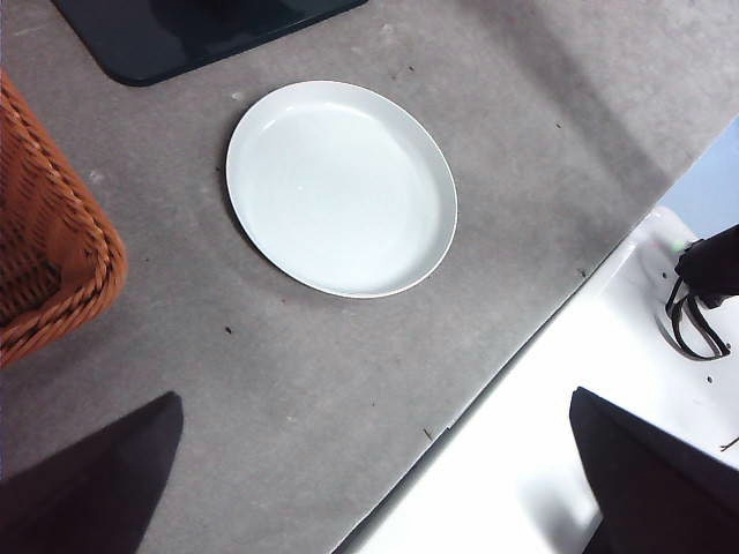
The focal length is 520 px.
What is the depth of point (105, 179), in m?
0.36
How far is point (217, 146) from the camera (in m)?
0.40
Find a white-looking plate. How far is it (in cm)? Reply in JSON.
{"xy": [342, 191], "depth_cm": 42.3}
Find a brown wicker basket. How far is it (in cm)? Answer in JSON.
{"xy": [62, 254], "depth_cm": 30.8}
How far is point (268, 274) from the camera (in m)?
0.38
